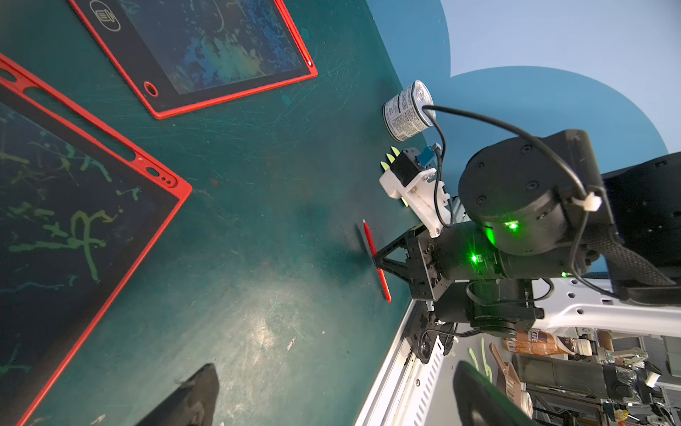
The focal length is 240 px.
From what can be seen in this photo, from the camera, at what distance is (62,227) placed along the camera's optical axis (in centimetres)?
14.7

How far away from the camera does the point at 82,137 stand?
16.0 centimetres

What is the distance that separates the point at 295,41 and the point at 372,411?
0.45 metres

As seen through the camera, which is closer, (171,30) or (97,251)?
(97,251)

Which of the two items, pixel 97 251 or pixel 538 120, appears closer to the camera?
pixel 97 251

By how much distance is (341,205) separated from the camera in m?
0.31

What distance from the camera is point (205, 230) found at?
7.91 inches

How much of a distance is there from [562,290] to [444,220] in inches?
7.13

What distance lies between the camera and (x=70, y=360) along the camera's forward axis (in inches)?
5.49

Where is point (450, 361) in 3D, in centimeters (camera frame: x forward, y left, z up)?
(43.3, -20.7, -22.3)

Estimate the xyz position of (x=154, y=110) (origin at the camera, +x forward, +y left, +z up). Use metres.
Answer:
(0.190, 0.145, 0.089)

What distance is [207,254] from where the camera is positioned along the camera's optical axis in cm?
19.8

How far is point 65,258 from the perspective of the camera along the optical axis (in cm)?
14.5

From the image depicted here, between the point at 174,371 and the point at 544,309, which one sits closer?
the point at 174,371

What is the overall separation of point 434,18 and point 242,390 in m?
0.61

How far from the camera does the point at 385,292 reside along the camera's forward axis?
34.0cm

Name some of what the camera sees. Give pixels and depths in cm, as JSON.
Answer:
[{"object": "writing tablet", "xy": [74, 228], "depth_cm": 15.0}, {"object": "green mat", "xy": [258, 295], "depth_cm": 22.1}]

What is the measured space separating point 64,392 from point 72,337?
0.03 m
